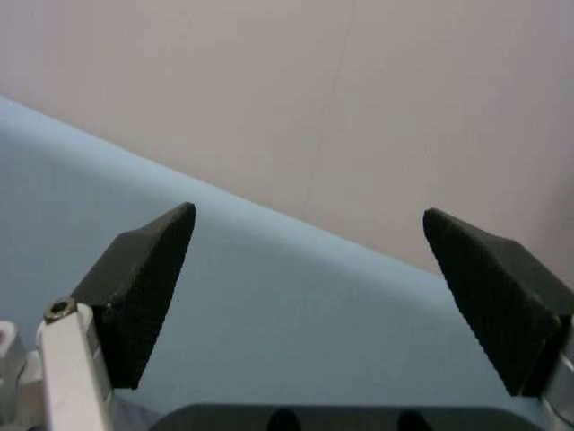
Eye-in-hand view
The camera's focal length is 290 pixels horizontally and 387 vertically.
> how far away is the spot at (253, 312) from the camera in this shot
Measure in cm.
The spot at (253, 312) sits about 60.0 centimetres away.
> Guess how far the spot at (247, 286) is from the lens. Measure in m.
I'd say 0.593 metres.
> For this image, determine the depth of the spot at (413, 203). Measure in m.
About 0.708 metres from the camera.
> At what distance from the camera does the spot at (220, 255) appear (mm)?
I'd estimate 585 millimetres.
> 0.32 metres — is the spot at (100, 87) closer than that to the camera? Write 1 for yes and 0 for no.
0
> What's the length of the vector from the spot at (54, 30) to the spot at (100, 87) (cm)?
About 12.1 centimetres, straight-line.
